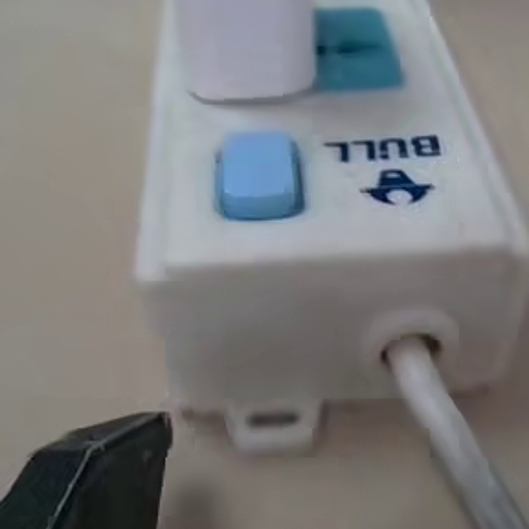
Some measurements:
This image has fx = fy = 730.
(1) After rotating the image 180 degrees, does the blue switch appear to the left of the power strip?
Solution: no
(2) For a narrow frame that holds only half the photo, right or left, which half should go in so the power strip is included?
Solution: right
